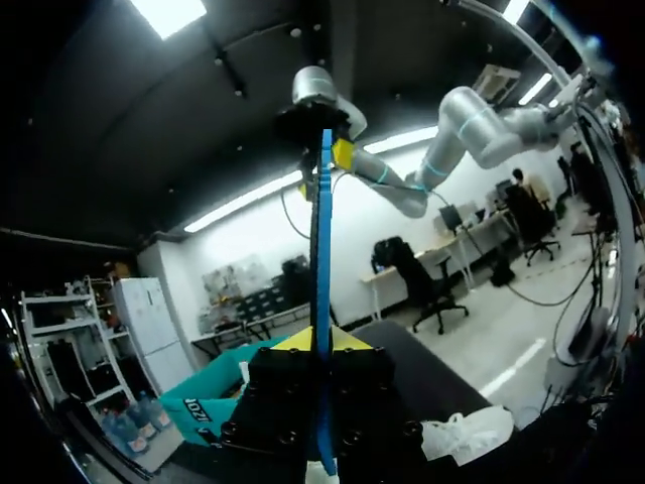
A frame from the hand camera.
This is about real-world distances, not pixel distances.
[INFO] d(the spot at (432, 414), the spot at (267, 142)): 3.60 m
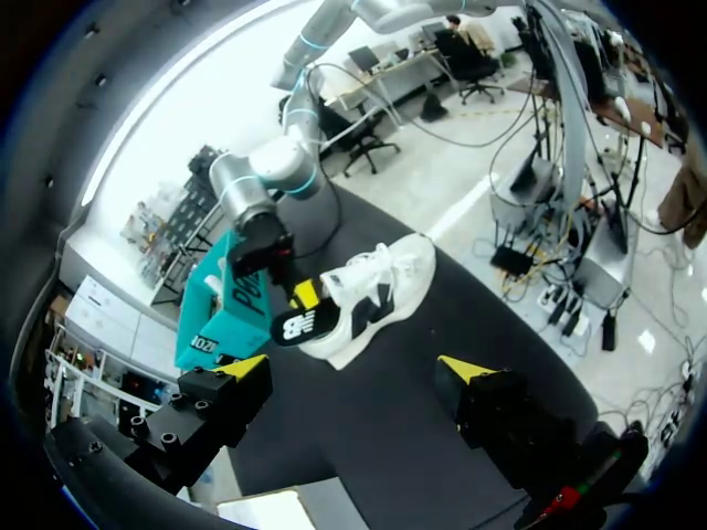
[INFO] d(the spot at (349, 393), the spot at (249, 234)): 0.32 m
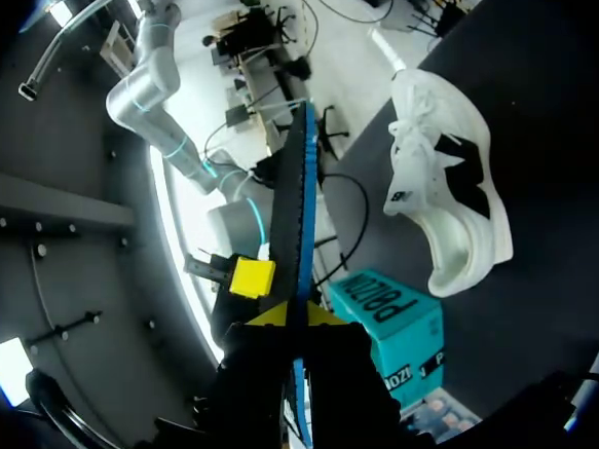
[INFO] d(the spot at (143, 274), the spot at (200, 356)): 1.68 m
